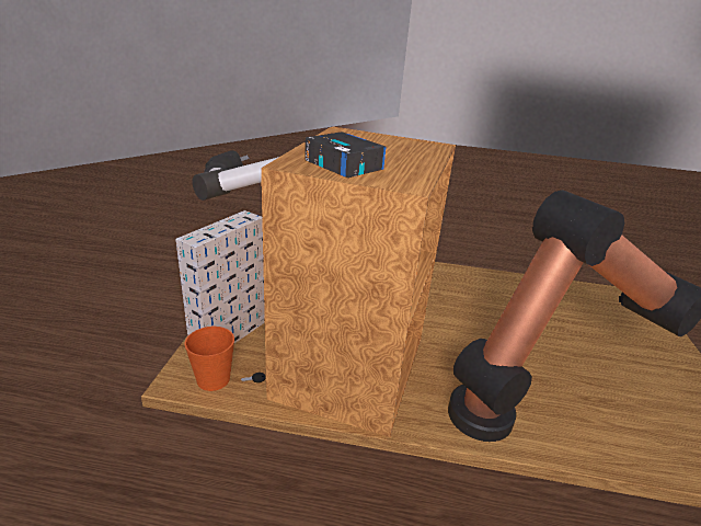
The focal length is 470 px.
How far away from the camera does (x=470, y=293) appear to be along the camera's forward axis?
1.298 meters

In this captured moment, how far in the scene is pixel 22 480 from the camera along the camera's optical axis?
4.551 feet

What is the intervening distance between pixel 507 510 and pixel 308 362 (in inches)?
38.65

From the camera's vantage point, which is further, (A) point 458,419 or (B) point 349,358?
(A) point 458,419

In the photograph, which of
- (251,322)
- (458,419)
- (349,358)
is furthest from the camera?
(251,322)

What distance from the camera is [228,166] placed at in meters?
1.138

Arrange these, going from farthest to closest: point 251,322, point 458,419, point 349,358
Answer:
point 251,322
point 458,419
point 349,358

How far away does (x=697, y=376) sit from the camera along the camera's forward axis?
1.055 meters

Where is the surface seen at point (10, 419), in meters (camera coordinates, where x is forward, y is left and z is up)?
(1.575, 1.140, -0.523)

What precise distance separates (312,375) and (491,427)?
332 millimetres

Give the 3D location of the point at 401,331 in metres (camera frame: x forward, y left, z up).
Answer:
(0.735, -0.080, -0.107)

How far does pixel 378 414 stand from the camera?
831 mm

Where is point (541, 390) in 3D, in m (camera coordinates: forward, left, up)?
(0.980, -0.399, -0.266)

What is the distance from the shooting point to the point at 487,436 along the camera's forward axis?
2.763 feet

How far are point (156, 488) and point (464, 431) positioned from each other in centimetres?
101.9

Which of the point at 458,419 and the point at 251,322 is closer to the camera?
the point at 458,419

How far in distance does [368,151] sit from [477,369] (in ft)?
1.396

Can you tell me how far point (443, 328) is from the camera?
114.7cm

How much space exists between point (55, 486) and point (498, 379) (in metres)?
1.342

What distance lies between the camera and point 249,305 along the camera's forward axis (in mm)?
1042

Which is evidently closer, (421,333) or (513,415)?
(513,415)

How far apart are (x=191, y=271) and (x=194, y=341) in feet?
0.461

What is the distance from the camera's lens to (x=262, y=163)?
1.070 meters
